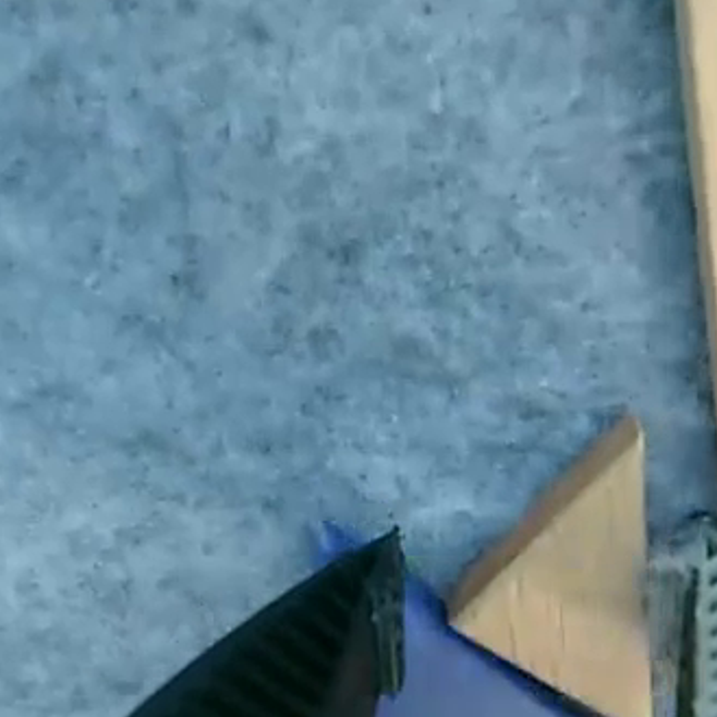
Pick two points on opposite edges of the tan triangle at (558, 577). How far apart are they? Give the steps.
Real size: about 2.2 cm
Edge pixels: (455, 581), (643, 575)
Apparent size = sqrt((643 - 455)^2 + (581 - 575)^2) = 188 px
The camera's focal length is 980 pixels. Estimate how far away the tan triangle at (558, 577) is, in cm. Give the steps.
Depth = focal length * real size / apparent size = 980 * 2.2 / 188 = 11.5 cm
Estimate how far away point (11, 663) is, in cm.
12.9
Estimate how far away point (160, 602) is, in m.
0.12
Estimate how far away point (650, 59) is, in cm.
8.7
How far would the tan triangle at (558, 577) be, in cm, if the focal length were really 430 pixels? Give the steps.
Depth = focal length * real size / apparent size = 430 * 2.2 / 188 = 5.0 cm
